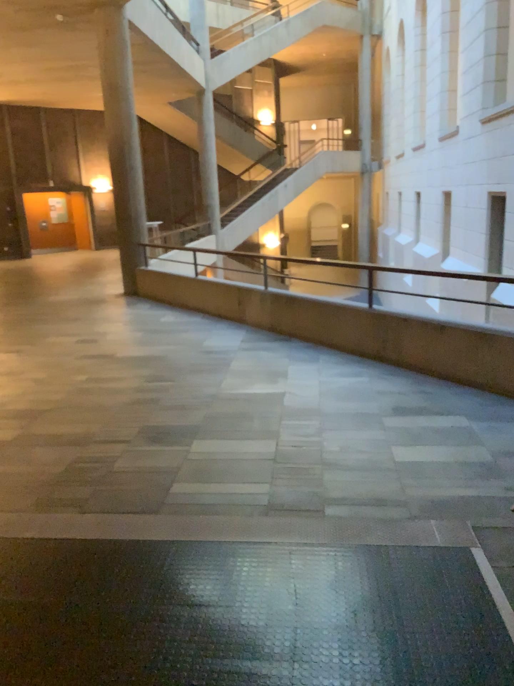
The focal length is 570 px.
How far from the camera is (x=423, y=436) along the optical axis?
3938mm

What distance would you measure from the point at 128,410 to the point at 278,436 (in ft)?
4.41

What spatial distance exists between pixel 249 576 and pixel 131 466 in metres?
1.42

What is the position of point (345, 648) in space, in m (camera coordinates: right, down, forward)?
(0.32, 1.13, 2.08)

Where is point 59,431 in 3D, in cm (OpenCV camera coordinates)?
(-147, 71, 428)

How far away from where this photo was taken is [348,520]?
9.72ft

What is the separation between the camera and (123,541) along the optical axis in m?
2.84

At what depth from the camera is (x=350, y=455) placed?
3.71 meters

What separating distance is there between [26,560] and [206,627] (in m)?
1.03

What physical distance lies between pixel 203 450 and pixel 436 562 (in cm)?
178

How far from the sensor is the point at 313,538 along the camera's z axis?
280 cm

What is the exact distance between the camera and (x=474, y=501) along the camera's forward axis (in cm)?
310

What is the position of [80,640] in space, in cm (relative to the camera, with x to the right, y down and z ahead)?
(-66, 115, 217)

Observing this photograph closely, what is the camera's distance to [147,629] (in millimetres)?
2211

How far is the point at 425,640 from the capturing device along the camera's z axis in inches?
82.8

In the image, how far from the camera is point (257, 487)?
336cm

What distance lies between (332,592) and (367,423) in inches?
76.3
